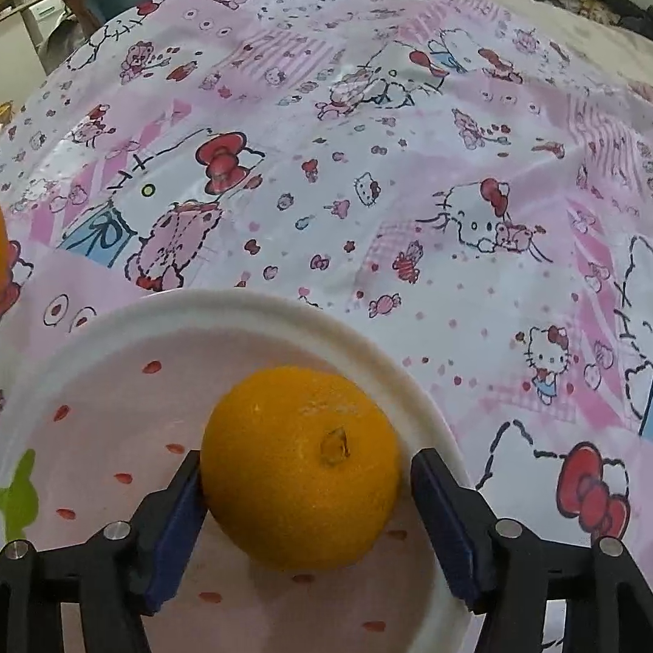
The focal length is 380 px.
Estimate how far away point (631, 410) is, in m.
0.126
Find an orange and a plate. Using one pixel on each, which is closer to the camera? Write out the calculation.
Orange: pixel (300, 468), depth ≈ 9.1 cm
Plate: pixel (267, 314), depth ≈ 14.7 cm
Depths: 9.1 < 14.7
Closer to the camera: orange
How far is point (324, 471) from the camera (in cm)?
9.2
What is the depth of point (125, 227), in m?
0.183
